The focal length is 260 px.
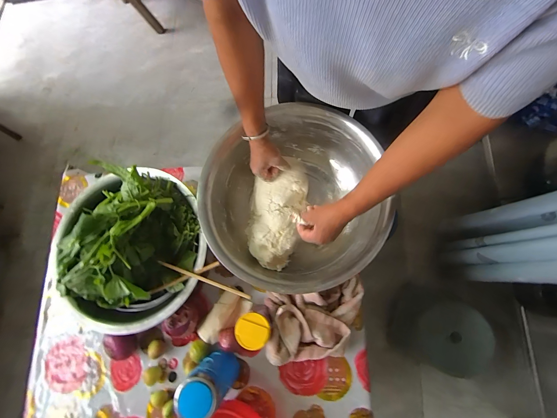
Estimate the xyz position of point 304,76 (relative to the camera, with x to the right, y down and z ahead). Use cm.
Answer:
(4.2, -21.0, 41.1)

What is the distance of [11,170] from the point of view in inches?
58.77

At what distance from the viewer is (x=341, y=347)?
0.543m

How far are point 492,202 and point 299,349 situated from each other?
996 millimetres

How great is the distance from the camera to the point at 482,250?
2.691 feet

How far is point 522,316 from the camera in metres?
0.912

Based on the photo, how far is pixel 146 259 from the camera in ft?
1.739

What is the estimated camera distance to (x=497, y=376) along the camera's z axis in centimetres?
97.9

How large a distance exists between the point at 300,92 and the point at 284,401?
67.1 centimetres

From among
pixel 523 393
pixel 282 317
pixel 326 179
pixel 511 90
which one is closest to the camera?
pixel 511 90

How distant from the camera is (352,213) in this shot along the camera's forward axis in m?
0.432

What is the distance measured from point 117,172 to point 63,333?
441 millimetres

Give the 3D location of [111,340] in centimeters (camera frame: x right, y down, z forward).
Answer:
(-36.3, 28.7, 56.6)

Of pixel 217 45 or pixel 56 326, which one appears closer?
pixel 217 45

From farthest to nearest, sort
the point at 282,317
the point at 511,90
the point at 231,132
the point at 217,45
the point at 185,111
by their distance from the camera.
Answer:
1. the point at 185,111
2. the point at 231,132
3. the point at 282,317
4. the point at 217,45
5. the point at 511,90

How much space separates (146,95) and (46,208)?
0.826 meters

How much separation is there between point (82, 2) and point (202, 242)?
239.4 centimetres

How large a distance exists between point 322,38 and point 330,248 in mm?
446

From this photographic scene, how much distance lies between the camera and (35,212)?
1.362 meters

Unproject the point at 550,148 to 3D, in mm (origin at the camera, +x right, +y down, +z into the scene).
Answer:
(905, -203, 862)

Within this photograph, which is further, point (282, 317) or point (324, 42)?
point (282, 317)

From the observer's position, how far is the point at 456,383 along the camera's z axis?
1.090 metres

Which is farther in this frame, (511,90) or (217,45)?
(217,45)
